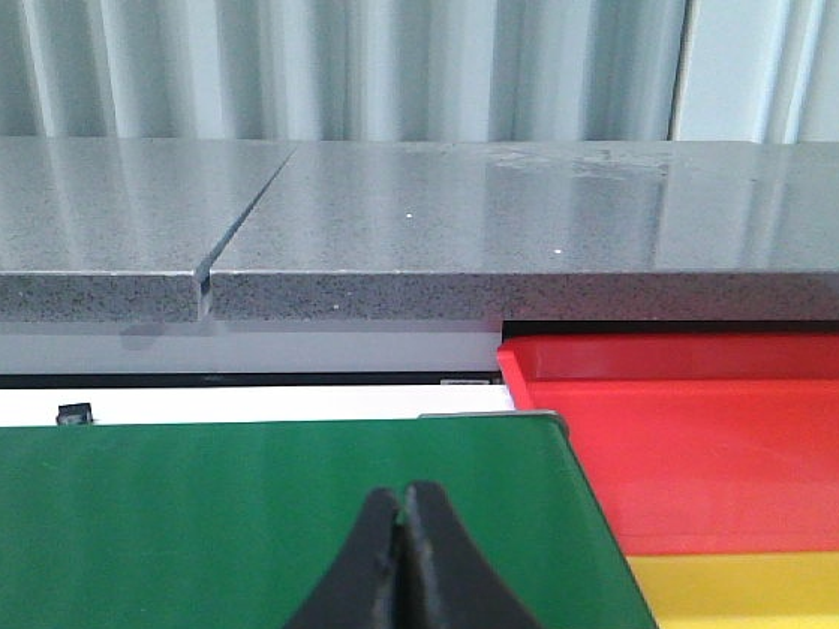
To centre the red tray @ (x=703, y=436) in the photo, should the red tray @ (x=703, y=436) be slid left or right, as seen from the camera? left
To slide the red tray @ (x=703, y=436) away from the centre of the photo, which side of it should you push on, right or left? left
